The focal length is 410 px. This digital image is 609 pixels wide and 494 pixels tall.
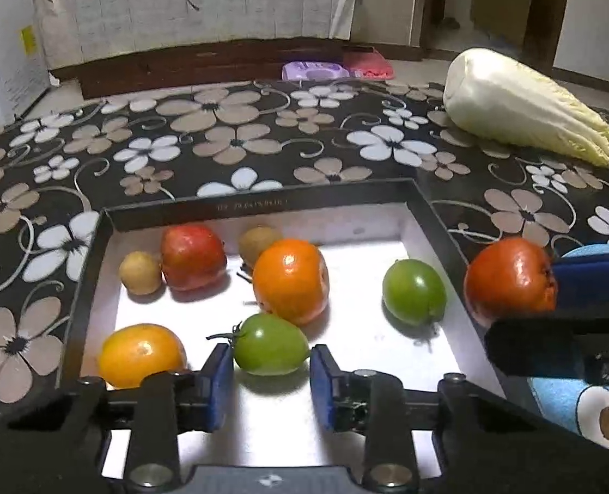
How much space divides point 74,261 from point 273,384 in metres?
0.148

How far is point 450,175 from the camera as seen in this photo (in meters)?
0.309

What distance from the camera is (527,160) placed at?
0.341 metres

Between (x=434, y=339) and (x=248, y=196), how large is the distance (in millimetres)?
120

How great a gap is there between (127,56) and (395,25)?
4.369 feet

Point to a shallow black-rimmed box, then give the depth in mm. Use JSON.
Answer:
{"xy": [84, 288], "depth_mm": 162}

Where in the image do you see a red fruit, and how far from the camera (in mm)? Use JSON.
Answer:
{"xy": [193, 257], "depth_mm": 192}

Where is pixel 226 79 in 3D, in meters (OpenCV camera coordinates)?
(-0.313, -0.702, 1.573)

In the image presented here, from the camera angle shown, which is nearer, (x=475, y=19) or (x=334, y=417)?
(x=334, y=417)

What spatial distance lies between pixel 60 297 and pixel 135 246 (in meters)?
0.058

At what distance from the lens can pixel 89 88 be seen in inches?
58.88

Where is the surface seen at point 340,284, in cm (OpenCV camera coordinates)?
(1.9, 2.0, 21.6)

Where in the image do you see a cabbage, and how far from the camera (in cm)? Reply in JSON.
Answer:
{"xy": [524, 106], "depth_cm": 31.4}

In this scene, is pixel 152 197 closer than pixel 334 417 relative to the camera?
No

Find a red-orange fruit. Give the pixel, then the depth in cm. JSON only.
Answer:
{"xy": [507, 280], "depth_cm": 10.4}

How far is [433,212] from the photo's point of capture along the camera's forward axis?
20.0 cm

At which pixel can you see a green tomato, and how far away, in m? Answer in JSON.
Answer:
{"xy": [269, 352], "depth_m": 0.160}

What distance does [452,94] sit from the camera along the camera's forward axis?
0.341 m

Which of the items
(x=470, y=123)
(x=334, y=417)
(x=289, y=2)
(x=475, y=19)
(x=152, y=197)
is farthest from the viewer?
(x=475, y=19)

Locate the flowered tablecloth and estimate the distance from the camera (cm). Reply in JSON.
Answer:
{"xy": [0, 201], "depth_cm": 26.8}

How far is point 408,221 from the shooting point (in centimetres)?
22.9

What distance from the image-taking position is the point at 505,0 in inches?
94.48

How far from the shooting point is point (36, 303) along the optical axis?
198 mm
